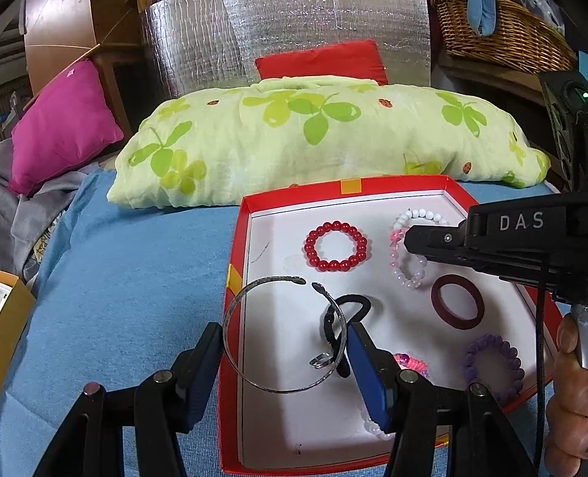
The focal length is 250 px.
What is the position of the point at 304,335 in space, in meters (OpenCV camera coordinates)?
(0.008, 0.069, 0.170)

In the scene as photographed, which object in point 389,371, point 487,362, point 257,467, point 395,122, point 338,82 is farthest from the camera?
point 338,82

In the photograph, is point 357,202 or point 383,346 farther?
point 357,202

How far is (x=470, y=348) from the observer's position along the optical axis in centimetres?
13.6

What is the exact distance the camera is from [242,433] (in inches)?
4.65

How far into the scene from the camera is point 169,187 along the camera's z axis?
0.296 metres

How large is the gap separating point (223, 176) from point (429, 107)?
0.977 feet

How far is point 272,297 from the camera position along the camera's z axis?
20.1 cm

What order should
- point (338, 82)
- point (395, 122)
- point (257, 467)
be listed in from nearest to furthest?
point (257, 467)
point (395, 122)
point (338, 82)

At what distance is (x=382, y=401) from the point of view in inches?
2.57

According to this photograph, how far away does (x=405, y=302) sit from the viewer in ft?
0.588

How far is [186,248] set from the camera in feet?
0.905

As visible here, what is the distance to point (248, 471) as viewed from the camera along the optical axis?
82 mm

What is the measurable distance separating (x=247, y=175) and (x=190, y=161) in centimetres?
7.5

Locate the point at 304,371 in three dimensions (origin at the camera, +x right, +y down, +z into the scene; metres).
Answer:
(0.007, 0.087, 0.150)

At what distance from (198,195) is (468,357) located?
338mm

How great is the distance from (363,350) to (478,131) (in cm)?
37.4

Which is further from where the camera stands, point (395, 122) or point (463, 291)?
point (395, 122)

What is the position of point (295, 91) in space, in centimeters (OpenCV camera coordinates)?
(0.5, -21.0, 31.5)

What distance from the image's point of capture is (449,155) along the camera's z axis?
0.282 meters

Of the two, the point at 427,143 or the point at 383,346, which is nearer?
the point at 383,346

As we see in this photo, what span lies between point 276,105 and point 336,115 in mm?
77

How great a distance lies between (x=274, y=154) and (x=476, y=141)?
0.956ft
